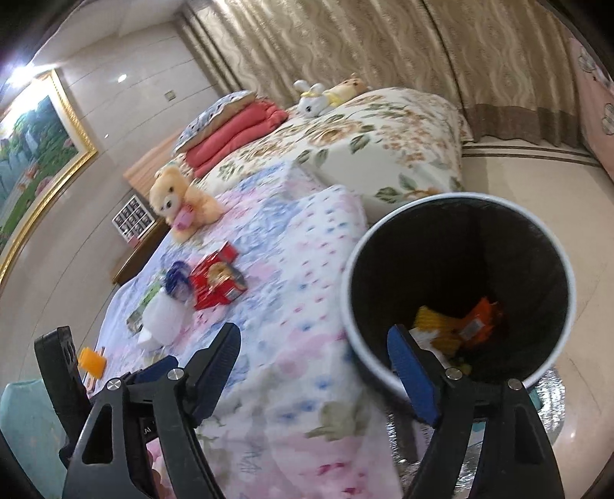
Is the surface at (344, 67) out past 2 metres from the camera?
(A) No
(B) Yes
A

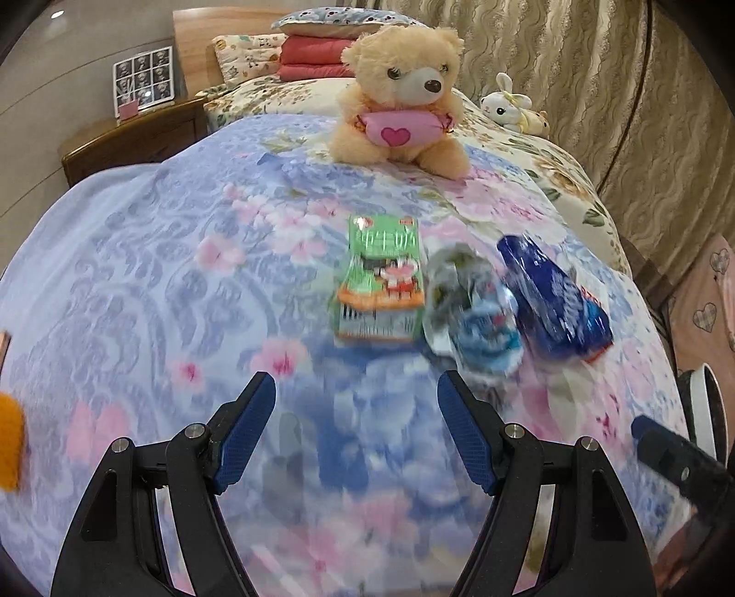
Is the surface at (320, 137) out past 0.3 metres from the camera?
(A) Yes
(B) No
A

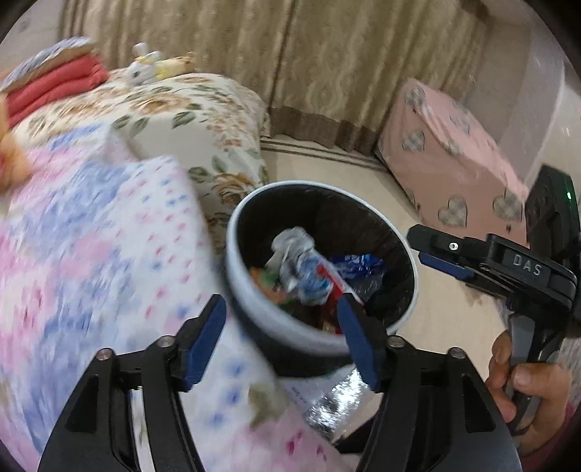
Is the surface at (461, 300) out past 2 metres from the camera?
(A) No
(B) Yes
A

